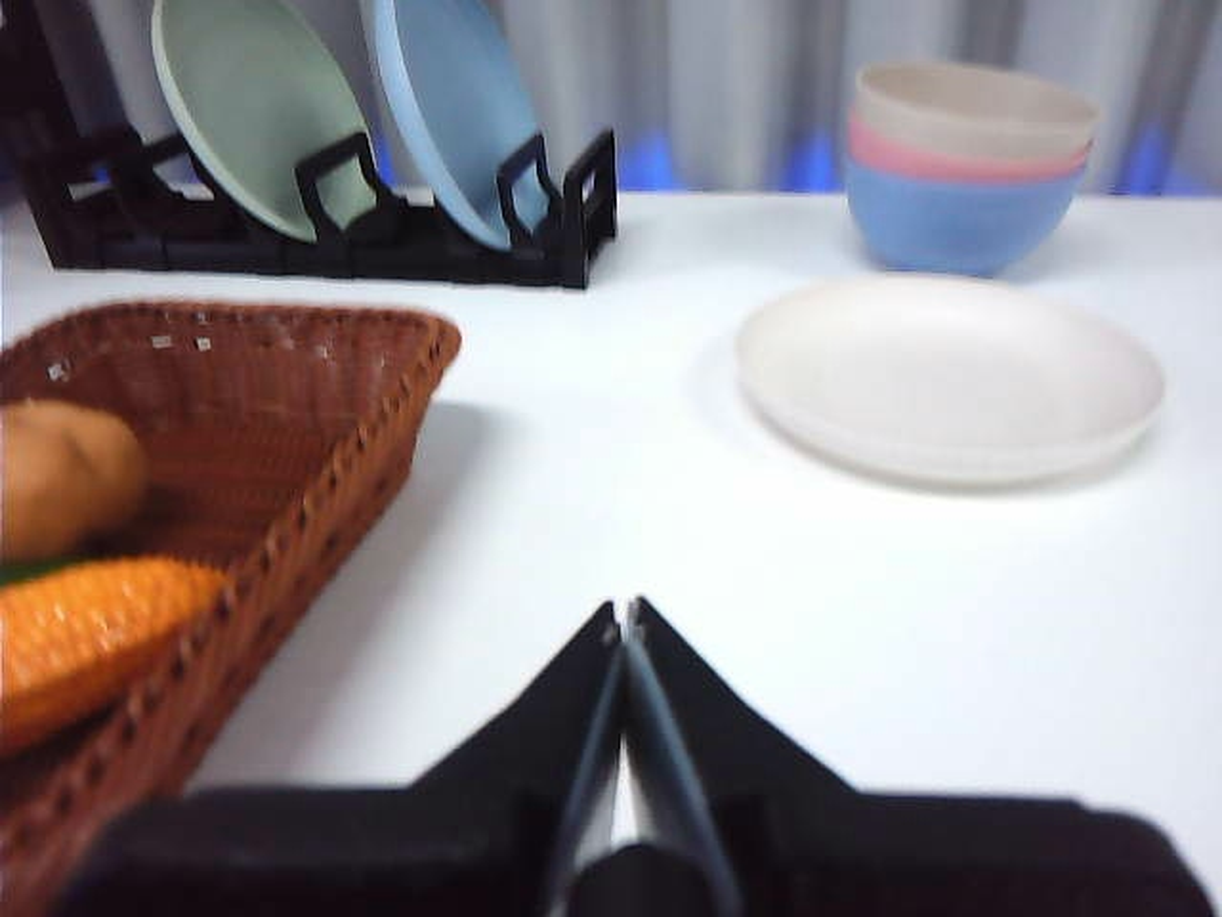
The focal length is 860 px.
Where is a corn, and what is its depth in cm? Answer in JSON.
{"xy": [86, 633], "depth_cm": 25.3}
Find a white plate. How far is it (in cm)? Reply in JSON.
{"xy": [949, 373], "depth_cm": 47.0}
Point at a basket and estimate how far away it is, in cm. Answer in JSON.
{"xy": [365, 451], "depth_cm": 30.9}
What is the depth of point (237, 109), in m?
0.612
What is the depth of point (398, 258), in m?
0.629
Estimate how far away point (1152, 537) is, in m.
0.356
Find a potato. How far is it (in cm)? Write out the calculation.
Position in the image: (58, 472)
Endpoints: (74, 405), (74, 549)
Apparent size = 549 − 405 = 144 px
Actual size ≈ 5.4 cm
Depth = focal length × actual size / apparent size = 860 × 5.4 / 144 = 32.2 cm
